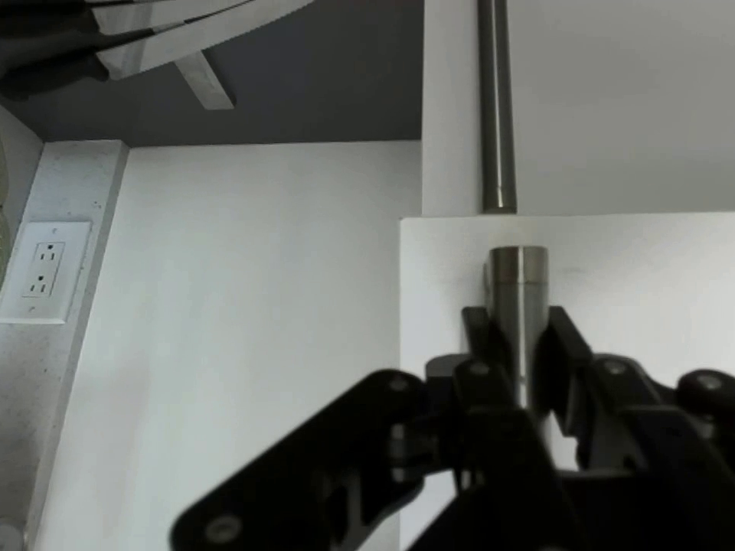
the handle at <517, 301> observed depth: 0.15m
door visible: Yes
